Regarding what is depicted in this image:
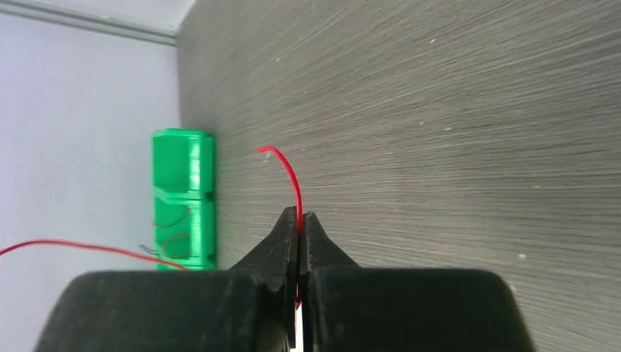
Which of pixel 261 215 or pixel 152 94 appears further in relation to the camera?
pixel 152 94

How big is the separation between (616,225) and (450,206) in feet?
0.27

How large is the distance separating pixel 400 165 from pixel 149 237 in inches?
29.51

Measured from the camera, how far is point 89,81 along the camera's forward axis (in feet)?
2.41

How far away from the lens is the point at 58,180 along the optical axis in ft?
2.30

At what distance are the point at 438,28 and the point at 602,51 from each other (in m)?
0.09

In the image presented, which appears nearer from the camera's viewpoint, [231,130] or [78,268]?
[231,130]

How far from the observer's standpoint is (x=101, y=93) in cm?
74.8

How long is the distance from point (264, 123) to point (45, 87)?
59.4 centimetres

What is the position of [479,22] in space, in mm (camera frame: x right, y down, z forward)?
(107, -98, 195)

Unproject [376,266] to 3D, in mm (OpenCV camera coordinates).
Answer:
(60, 75, 275)

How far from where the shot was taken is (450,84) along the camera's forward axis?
21.2 centimetres

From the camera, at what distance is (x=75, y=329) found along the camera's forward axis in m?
0.03

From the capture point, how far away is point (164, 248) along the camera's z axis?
0.65 meters

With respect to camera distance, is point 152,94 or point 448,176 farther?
point 152,94

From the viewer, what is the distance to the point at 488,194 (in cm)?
19.6

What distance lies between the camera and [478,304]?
33mm
